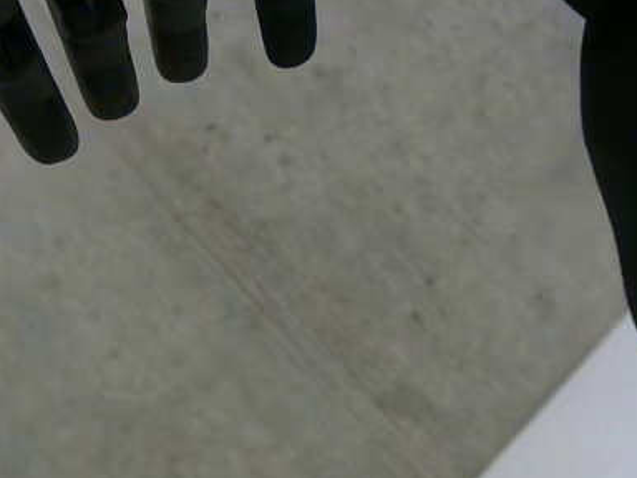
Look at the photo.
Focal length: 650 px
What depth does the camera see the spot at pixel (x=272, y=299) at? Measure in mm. Around 617mm.
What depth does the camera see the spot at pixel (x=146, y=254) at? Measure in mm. Around 606mm.
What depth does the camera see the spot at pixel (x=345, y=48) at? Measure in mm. Around 706mm.
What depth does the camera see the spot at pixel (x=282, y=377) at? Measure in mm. Around 598mm.
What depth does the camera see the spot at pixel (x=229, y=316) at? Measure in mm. Around 604mm.
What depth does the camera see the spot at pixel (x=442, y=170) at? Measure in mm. Around 688mm.
